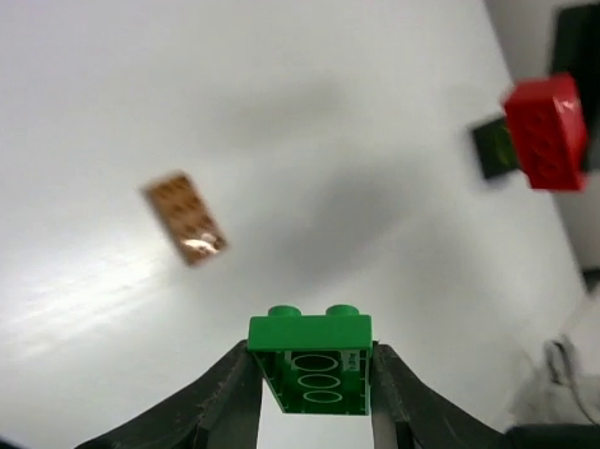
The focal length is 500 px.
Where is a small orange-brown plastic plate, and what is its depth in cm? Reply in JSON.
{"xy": [184, 213], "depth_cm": 35.7}
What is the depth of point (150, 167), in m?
0.35
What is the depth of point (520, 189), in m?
0.73
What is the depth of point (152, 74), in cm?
36.4
